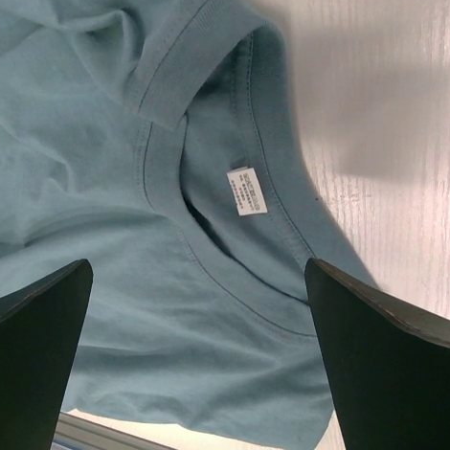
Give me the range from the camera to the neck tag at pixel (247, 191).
19.9 centimeters.
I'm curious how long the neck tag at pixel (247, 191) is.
2.6 centimeters.
